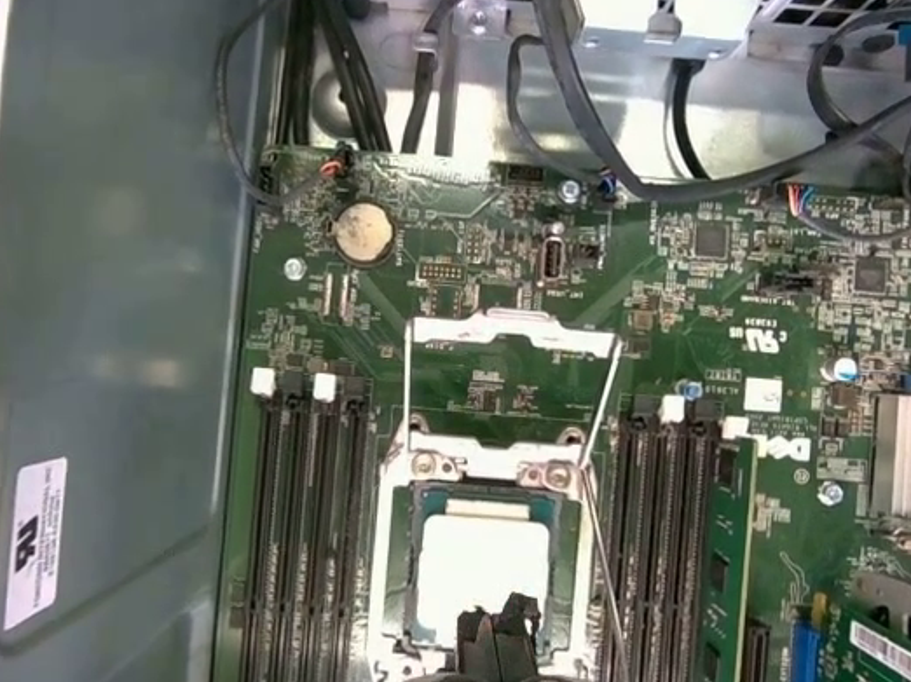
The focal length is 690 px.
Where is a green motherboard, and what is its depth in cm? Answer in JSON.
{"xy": [765, 337], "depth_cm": 24.6}
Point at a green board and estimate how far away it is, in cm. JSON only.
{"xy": [723, 295], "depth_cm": 24.6}
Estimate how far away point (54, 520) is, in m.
0.138
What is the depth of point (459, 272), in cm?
24.6
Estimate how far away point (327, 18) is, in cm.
25.7
